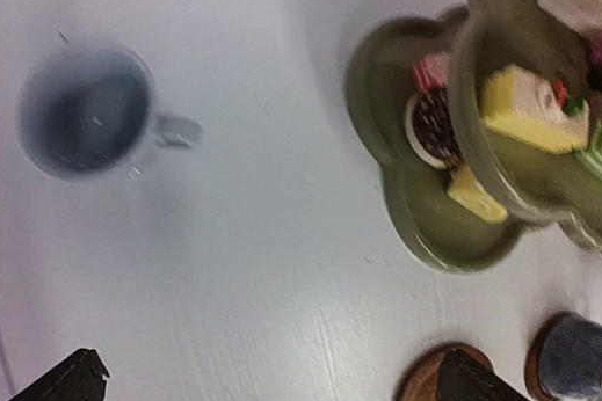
In image coordinates, the mug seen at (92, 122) lies on the following side of the gripper: left.
The vertical direction in the image that takes the gripper toward the mug is up.
